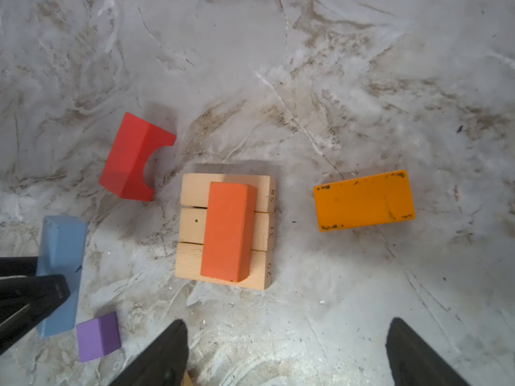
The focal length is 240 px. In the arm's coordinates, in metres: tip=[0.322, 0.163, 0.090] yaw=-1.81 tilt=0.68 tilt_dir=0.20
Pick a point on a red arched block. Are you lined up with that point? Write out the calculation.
Red arched block: at (140, 137)
Where the gripper would land if lowered straight down: (320, 288)
Gap right in the image ~ -0.133 m
Gap up in the image ~ 0.105 m
Image right, in the arm's axes = (cos(yaw), sin(yaw)) = (cos(-1.81), sin(-1.81)) = (-0.237, -0.972)
Image up, in the arm's axes = (-sin(yaw), cos(yaw)) = (0.972, -0.237)
Move = gap right * image right + gap up * image up = -0.133 * (-0.237, -0.972) + 0.105 * (0.972, -0.237) = (0.134, 0.104) m
Target = tip + move = (0.322, 0.163) + (0.134, 0.104) = (0.456, 0.267) m
Distance to move = sqrt(0.134**2 + 0.104**2) = 0.170 m
Lined up (within 0.02 m)? 0.170 >= 0.02, so no
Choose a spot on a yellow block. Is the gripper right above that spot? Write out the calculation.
Yellow block: at (374, 199)
Where the gripper would land if lowered straight down: (320, 288)
Gap right in the image ~ 0.037 m
Gap up in the image ~ 0.054 m
Image right, in the arm's axes = (cos(yaw), sin(yaw)) = (cos(-1.81), sin(-1.81)) = (-0.237, -0.972)
Image up, in the arm's axes = (-sin(yaw), cos(yaw)) = (0.972, -0.237)
Move = gap right * image right + gap up * image up = 0.037 * (-0.237, -0.972) + 0.054 * (0.972, -0.237) = (0.044, -0.049) m
Target = tip + move = (0.322, 0.163) + (0.044, -0.049) = (0.366, 0.114) m
Distance to move = sqrt(0.044**2 + (-0.049)**2) = 0.066 m
Lined up (within 0.02 m)? 0.066 >= 0.02, so no
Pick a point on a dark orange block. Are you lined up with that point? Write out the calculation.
Dark orange block: at (228, 239)
Where the gripper would land if lowered straight down: (320, 288)
Gap right in the image ~ -0.055 m
Gap up in the image ~ 0.032 m
Image right, in the arm's axes = (cos(yaw), sin(yaw)) = (cos(-1.81), sin(-1.81)) = (-0.237, -0.972)
Image up, in the arm's axes = (-sin(yaw), cos(yaw)) = (0.972, -0.237)
Move = gap right * image right + gap up * image up = -0.055 * (-0.237, -0.972) + 0.032 * (0.972, -0.237) = (0.044, 0.046) m
Target = tip + move = (0.322, 0.163) + (0.044, 0.046) = (0.366, 0.209) m
Distance to move = sqrt(0.044**2 + 0.046**2) = 0.064 m
Lined up (within 0.02 m)? 0.064 >= 0.02, so no
